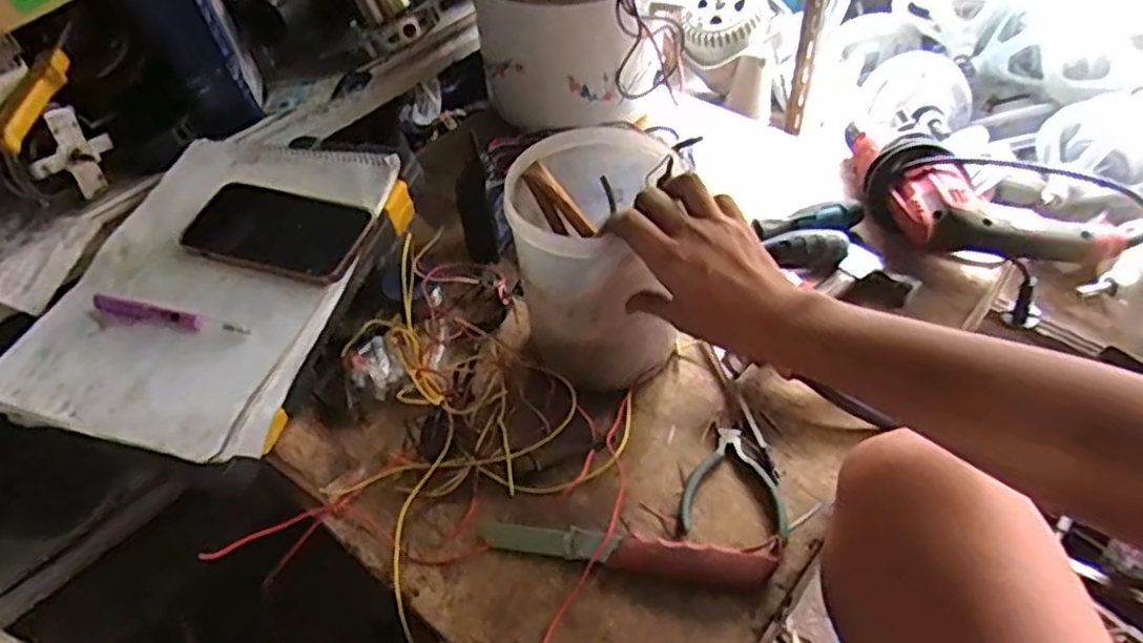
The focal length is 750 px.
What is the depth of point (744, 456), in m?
0.574
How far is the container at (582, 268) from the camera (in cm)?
61.6
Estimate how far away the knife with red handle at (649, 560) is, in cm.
54.1
